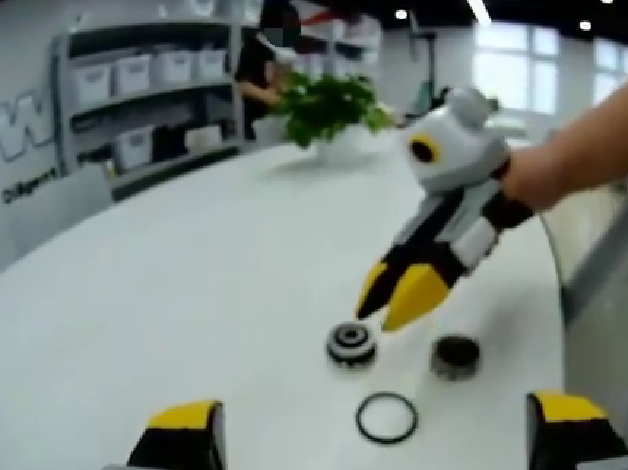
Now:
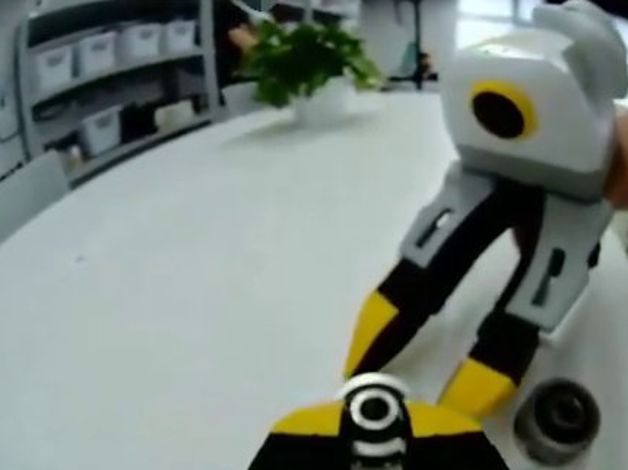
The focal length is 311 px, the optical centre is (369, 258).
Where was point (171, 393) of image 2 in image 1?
[236, 335]
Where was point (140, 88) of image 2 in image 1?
[172, 110]
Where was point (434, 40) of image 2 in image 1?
[450, 75]
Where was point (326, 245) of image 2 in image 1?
[336, 259]
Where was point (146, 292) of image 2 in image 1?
[213, 282]
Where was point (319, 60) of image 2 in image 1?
[338, 110]
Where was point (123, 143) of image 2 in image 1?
[154, 161]
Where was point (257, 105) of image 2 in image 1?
[284, 142]
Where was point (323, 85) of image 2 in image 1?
[342, 130]
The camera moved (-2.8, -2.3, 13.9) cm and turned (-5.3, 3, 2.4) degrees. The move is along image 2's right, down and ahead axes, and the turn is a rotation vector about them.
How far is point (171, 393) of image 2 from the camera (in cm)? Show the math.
In image 1: (236, 335)
Lens distortion: too large to triangulate
Depth: about 14.1 cm
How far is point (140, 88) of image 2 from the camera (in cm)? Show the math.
In image 1: (172, 110)
Lens distortion: too large to triangulate
Depth: about 166.7 cm
